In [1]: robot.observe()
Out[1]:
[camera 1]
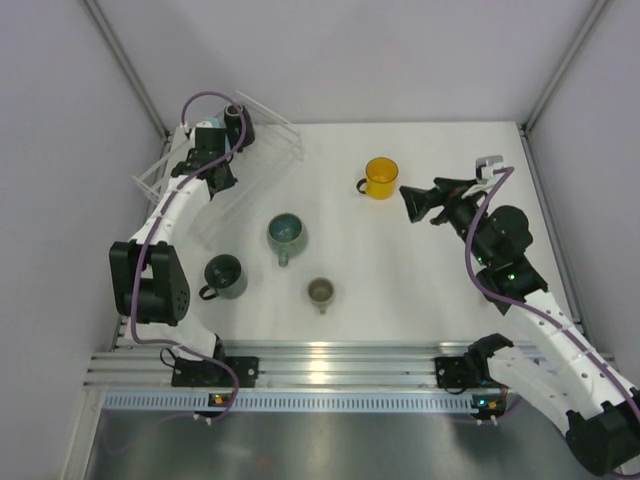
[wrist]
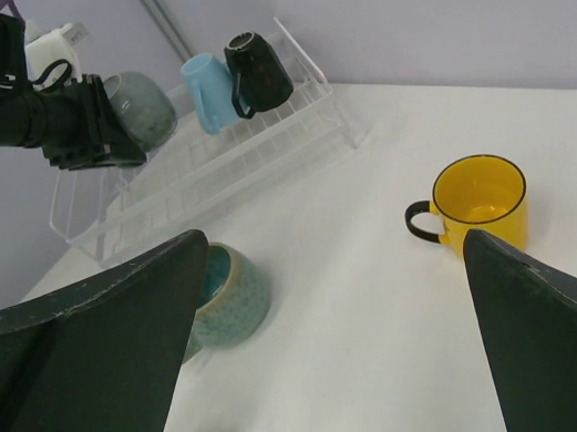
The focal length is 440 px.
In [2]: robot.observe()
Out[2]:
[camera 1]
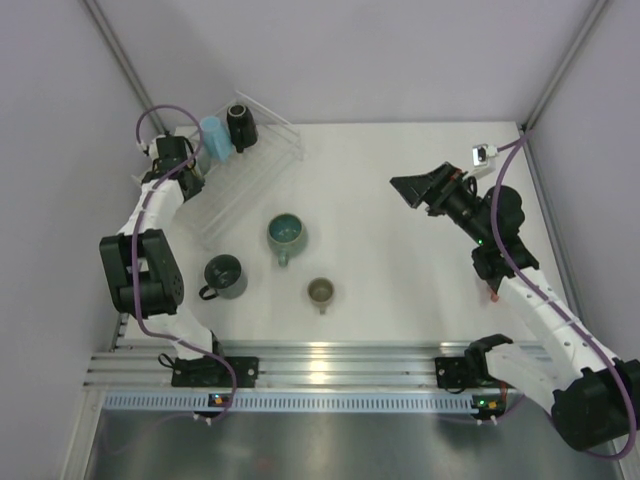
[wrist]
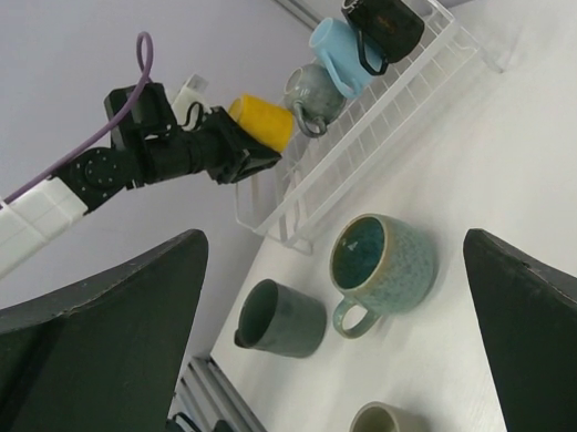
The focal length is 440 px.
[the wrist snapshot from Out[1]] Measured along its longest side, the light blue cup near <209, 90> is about five inches.
